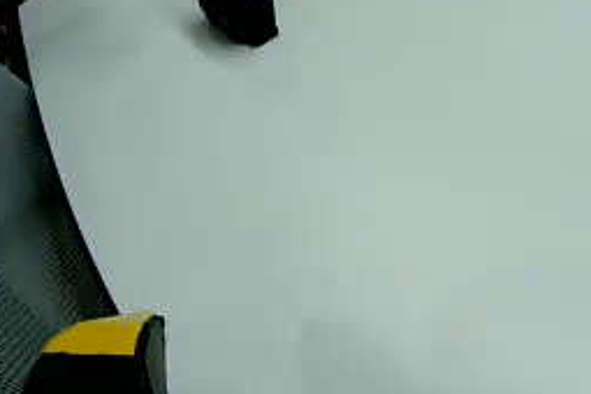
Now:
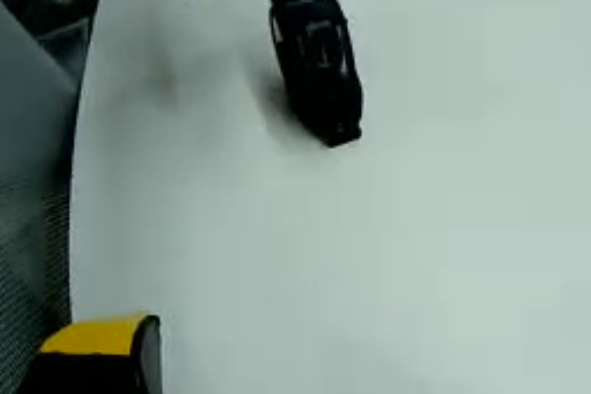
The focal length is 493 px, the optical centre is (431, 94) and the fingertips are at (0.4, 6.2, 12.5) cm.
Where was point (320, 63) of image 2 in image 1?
out of view
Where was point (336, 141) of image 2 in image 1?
[259, 42]
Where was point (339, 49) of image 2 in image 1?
out of view
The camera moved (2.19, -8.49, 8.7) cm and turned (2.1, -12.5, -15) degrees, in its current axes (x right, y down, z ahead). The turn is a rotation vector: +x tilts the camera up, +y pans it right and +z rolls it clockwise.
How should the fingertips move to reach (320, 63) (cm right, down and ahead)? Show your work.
In image 1: out of view, so can't triangulate
Depth by eye ~ 30.2 cm
Right of the camera = (x - centre x) * depth / focal length = (320 - 431) * 30.2 / 493 = -6.8 cm
Down from the camera = (y - centre y) * depth / focal length = (63 - 94) * 30.2 / 493 = -1.9 cm
Offset = (right, down, depth) - fingertips = (-6.8, -1.9, 30.2) - (0.4, 6.2, 12.5) = (-7.2, -8.1, 17.7) cm
Would closing now pinch that exact spot? no
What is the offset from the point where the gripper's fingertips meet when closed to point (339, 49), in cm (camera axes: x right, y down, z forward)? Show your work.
In image 1: out of view, so can't triangulate
Depth by eye ~ 30.6 cm
Right of the camera = (x - centre x) * depth / focal length = (339 - 431) * 30.6 / 493 = -5.7 cm
Down from the camera = (y - centre y) * depth / focal length = (49 - 94) * 30.6 / 493 = -2.8 cm
Offset = (right, down, depth) - fingertips = (-5.7, -2.8, 30.6) - (0.4, 6.2, 12.5) = (-6.1, -9.0, 18.1) cm
Would closing now pinch that exact spot? no
